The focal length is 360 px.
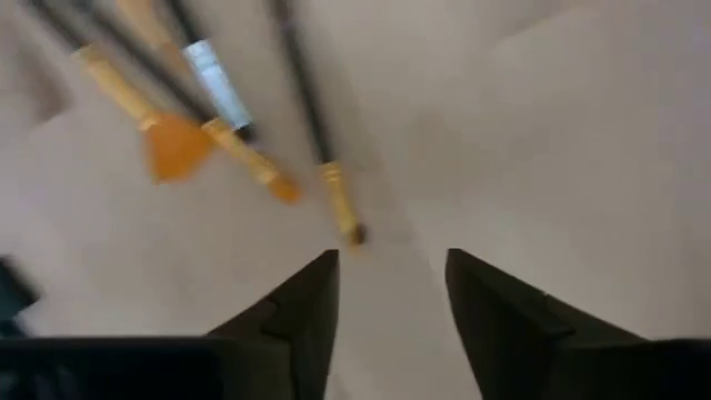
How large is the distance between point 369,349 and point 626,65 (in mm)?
150

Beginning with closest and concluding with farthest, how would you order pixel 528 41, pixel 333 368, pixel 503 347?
pixel 503 347
pixel 528 41
pixel 333 368

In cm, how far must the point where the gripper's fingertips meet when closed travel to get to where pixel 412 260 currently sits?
4.2

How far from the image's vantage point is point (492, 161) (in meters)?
0.13

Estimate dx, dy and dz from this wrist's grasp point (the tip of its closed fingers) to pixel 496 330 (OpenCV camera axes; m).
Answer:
(0.018, 0.008, -0.035)

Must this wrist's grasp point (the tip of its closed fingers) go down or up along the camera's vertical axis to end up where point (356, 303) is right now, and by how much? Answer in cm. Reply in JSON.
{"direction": "down", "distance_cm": 2.6}

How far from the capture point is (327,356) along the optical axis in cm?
8.6

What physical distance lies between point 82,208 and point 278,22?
0.12 m

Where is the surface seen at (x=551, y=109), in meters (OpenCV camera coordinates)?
(0.068, -0.033, 0.125)

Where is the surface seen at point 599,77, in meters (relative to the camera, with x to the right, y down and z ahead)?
(0.082, -0.042, 0.120)

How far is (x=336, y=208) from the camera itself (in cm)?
14.4

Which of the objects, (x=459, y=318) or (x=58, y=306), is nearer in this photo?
(x=459, y=318)

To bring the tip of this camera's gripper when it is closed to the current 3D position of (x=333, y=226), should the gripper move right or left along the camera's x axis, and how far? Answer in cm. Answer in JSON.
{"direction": "left", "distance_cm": 2.0}

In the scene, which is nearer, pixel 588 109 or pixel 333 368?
pixel 588 109

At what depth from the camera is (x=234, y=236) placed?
5.98 inches

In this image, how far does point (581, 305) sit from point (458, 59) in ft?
0.37

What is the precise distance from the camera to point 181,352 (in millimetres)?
35

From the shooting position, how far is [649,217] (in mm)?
135

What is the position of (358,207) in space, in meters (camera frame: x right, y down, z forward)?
(0.001, 0.002, 0.143)

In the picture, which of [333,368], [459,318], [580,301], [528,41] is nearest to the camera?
[459,318]

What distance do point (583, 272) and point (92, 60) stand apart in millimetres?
207

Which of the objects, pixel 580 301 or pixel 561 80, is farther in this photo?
pixel 580 301

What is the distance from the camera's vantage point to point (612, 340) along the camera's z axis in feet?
0.18

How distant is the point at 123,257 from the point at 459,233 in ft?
0.48

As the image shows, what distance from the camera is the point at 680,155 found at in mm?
127

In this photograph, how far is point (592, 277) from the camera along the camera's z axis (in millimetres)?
145
